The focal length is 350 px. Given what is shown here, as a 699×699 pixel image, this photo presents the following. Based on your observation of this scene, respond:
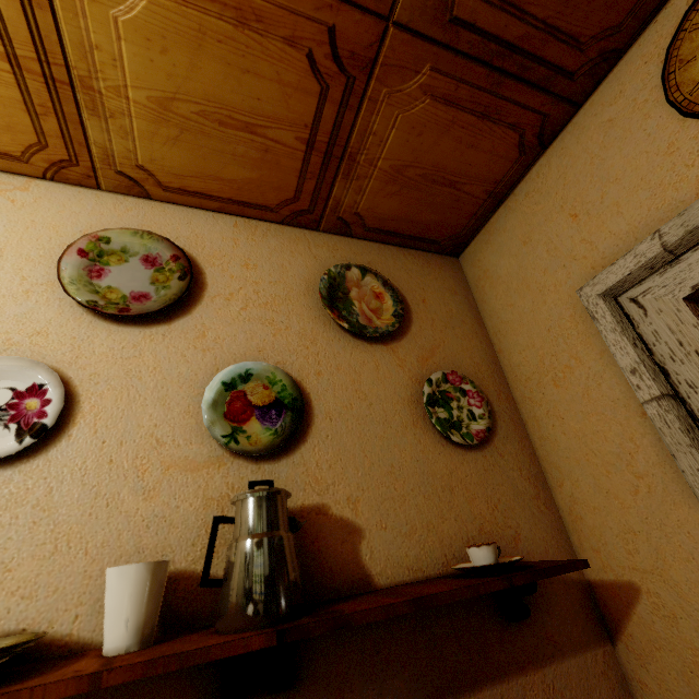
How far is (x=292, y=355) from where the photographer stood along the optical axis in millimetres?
1221

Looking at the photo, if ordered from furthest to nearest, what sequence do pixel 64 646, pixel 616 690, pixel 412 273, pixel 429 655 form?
pixel 412 273 → pixel 616 690 → pixel 429 655 → pixel 64 646

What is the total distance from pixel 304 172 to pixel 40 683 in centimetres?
146

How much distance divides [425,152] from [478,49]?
33 centimetres

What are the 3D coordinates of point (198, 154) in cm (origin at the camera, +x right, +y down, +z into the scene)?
(-54, -69, 124)

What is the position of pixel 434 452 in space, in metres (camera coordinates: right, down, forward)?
(0.29, 0.36, 1.22)

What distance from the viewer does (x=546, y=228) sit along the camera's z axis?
4.55ft

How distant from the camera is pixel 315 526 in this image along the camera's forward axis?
3.17ft

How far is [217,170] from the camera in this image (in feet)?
4.26

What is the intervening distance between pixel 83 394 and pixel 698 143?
180cm

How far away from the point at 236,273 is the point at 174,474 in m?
0.74

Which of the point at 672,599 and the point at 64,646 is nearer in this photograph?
the point at 64,646

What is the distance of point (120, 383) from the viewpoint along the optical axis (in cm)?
98

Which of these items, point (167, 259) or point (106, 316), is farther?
point (167, 259)

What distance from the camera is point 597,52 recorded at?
3.73 feet

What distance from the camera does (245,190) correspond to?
4.54ft

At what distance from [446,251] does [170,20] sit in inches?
54.6

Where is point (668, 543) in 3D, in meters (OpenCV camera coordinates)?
(0.88, 0.54, 0.97)

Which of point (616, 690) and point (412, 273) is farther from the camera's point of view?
point (412, 273)

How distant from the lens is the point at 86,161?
1207 millimetres

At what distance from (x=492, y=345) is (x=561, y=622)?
101 centimetres

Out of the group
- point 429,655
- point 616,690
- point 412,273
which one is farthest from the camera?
point 412,273

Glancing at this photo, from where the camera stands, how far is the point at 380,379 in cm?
130
